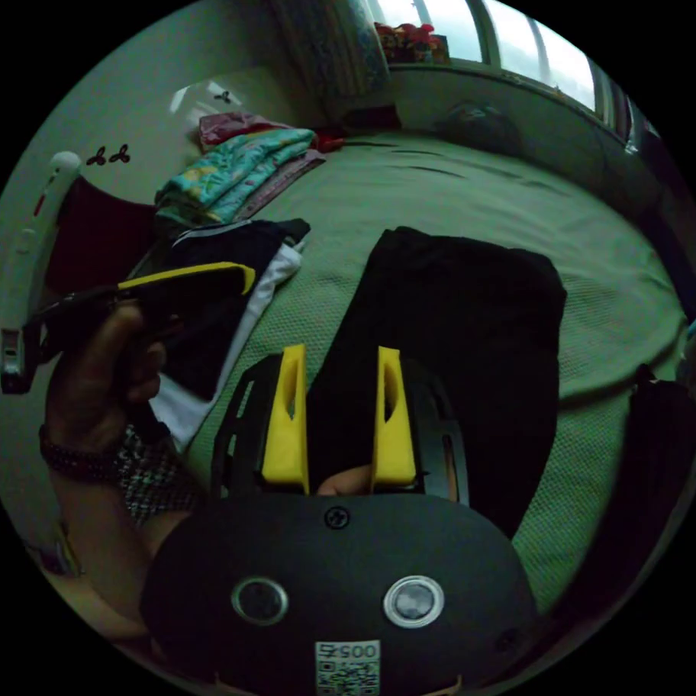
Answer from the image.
3D distance between the spot at pixel (363, 294) and the spot at pixel (237, 347) = 20cm.
dist the spot at pixel (419, 178) to the spot at pixel (401, 476) = 70cm.
measured distance the spot at pixel (288, 453) to the spot at pixel (362, 260) = 33cm.
deeper of the spot at pixel (489, 439) and the spot at pixel (401, 476) = The spot at pixel (489, 439).
distance from camera to the spot at pixel (362, 260) = 34cm.
camera-to-spot at pixel (363, 294) distance = 29cm.
the spot at pixel (288, 453) vs the spot at pixel (237, 347) nearer camera = The spot at pixel (288, 453).
the spot at pixel (419, 178) distance from viewpoint = 49cm.
